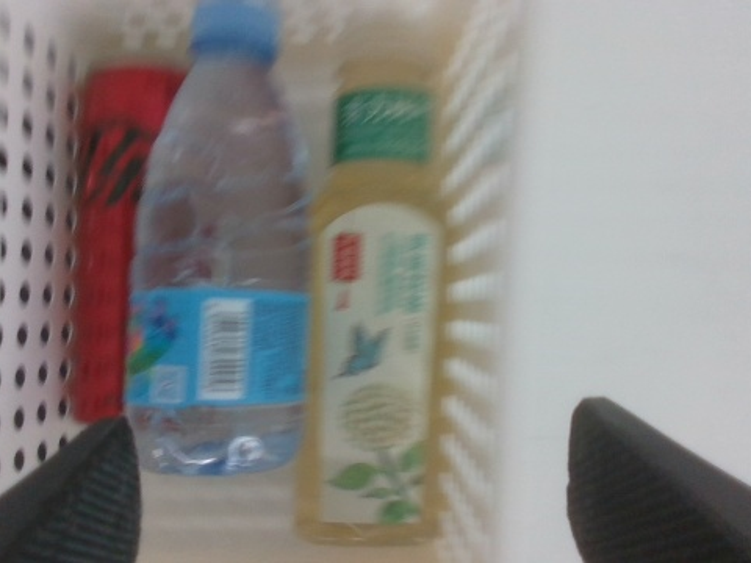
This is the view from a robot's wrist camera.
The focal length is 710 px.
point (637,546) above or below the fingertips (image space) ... Below.
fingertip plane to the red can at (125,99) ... 7.6 inches.
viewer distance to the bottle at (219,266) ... 9.5 inches.
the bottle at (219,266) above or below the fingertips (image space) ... Above.
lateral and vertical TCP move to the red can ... 3.5 inches to the left; 1.3 inches up.
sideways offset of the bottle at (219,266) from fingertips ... 1.7 inches to the left.
